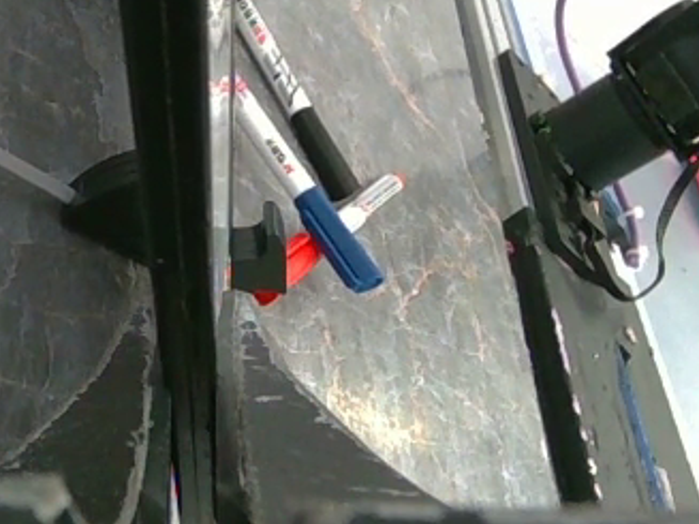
point [586, 471] z distance from camera: 0.450 m
farther from lens, point [663, 304] or point [370, 180]: point [663, 304]
less depth (point [377, 41] vs point [588, 206]): point [377, 41]
camera range to point [345, 120]: 0.434 m
point [345, 1] distance to camera: 0.513 m
point [586, 471] to point [588, 206] dist: 0.211 m
3D dist point [663, 304] to point [370, 180]: 0.336 m
point-to-point distance point [345, 1]–point [345, 120]: 0.112 m
